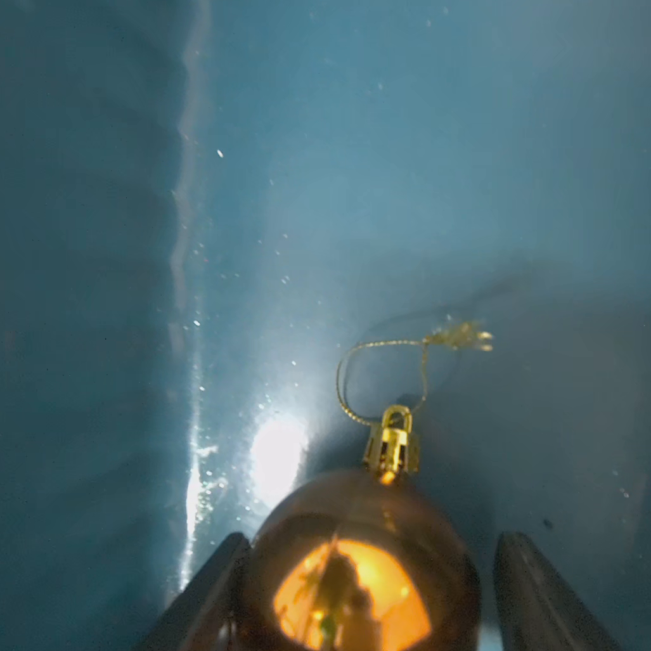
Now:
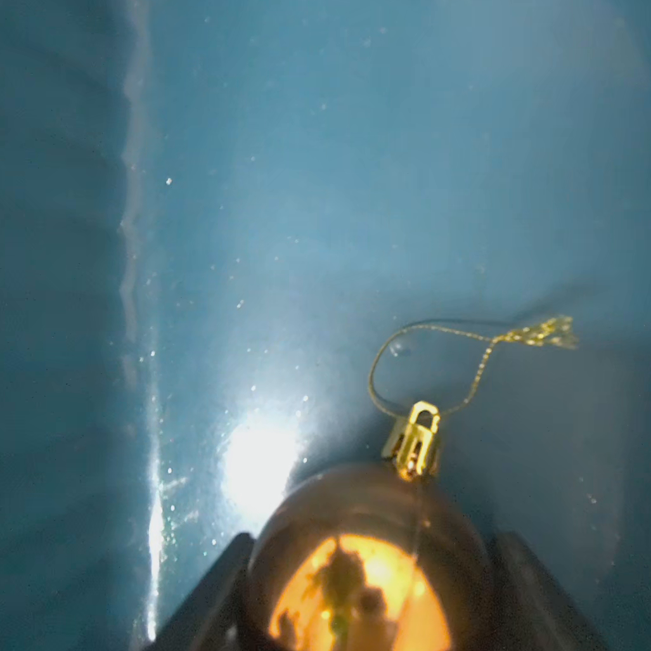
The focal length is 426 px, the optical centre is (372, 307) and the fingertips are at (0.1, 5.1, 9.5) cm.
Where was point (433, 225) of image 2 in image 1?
[482, 210]
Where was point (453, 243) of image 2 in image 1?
[503, 230]
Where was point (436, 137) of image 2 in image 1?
[492, 124]
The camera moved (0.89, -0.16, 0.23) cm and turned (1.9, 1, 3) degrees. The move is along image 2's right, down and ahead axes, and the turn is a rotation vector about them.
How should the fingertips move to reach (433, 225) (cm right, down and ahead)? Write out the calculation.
In image 1: (482, 210)
Lens distortion: small
Without the rotation = (482, 210) rotated by (-1.9, -1, -3) degrees = (469, 220)
Shift in x = 469 − 433 = 36 px
Pixels from centre = 469 − 372 = 97 px
Depth = (focal length × move right − pixels from centre × move ahead) / shift = (426 × 0.89 − 97 × 0.23) / 36 = (379.14 − 22.31) / 36 = 356.83 / 36 = 9.9 cm
Right of the camera = (x − centre x) × depth / focal length = (433 − 372) × 9.9 / 426 = 1.4 cm
Down from the camera = (y − centre y) × depth / focal length = (225 − 307) × 9.9 / 426 = -1.9 cm
Offset = (right, down, depth) − fingertips = (1.4, -1.9, 9.9) − (0.1, 5.1, 9.5) = (1.3, -7.0, 0.4) cm
Between the fingers? no
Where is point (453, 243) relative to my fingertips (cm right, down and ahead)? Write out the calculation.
In image 1: (503, 230)
Lens distortion: small
Without the rotation = (503, 230) rotated by (-1.9, -1, -3) degrees = (490, 238)
Shift in x = 490 − 453 = 37 px
Pixels from centre = 490 − 372 = 118 px
Depth = (focal length × move right − pixels from centre × move ahead) / shift = (426 × 0.89 − 118 × 0.23) / 37 = (379.14 − 27.14) / 37 = 352 / 37 = 9.5 cm
Right of the camera = (x − centre x) × depth / focal length = (453 − 372) × 9.5 / 426 = 1.8 cm
Down from the camera = (y − centre y) × depth / focal length = (243 − 307) × 9.5 / 426 = -1.4 cm
Offset = (right, down, depth) − fingertips = (1.8, -1.4, 9.5) − (0.1, 5.1, 9.5) = (1.7, -6.5, 0.0) cm
Between the fingers? no
